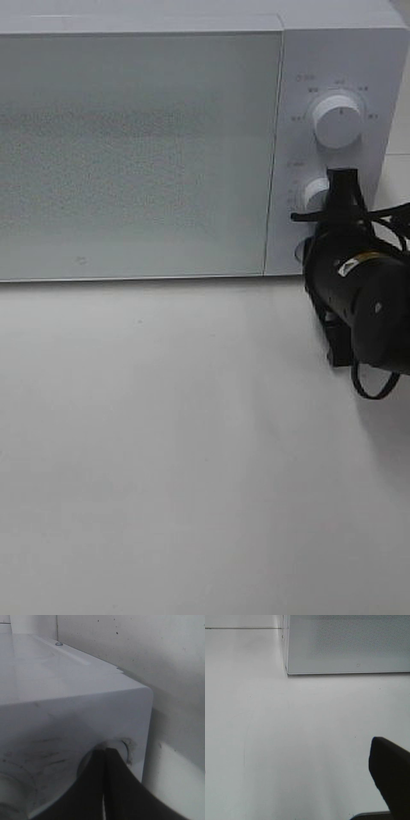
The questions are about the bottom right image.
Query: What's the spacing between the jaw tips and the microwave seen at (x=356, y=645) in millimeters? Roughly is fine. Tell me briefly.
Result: Close to 433 mm.
